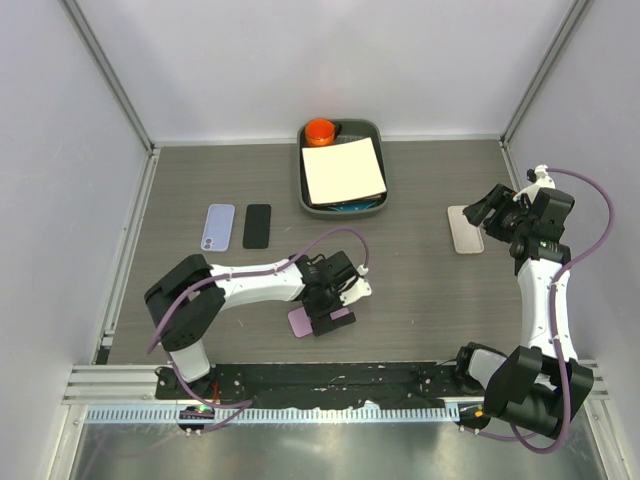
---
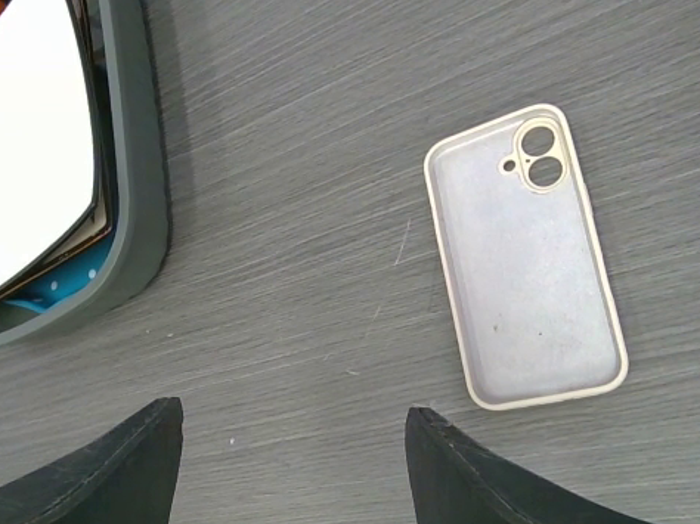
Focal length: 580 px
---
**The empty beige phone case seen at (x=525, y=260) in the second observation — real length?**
15.5 cm

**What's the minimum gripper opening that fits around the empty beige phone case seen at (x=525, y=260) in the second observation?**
7.6 cm

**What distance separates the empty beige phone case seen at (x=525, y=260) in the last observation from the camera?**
30.0 cm

